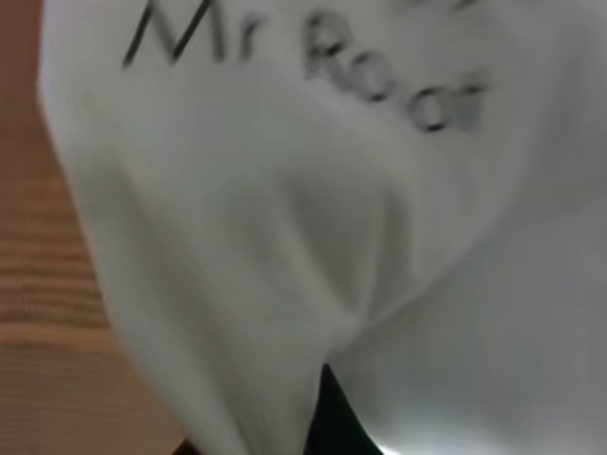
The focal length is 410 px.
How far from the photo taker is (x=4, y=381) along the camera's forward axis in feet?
0.515

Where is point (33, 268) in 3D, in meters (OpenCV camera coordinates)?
(-0.104, 0.016, 0.149)

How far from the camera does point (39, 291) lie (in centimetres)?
14.9

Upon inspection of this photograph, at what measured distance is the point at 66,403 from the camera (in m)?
0.156

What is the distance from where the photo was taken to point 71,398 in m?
0.155

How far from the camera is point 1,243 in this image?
149mm

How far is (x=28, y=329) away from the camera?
15.2 centimetres

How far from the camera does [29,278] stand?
14.9 centimetres

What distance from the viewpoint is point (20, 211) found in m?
0.146

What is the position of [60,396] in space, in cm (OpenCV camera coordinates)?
(-9.7, 6.8, 15.5)

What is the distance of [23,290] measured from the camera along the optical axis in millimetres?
150
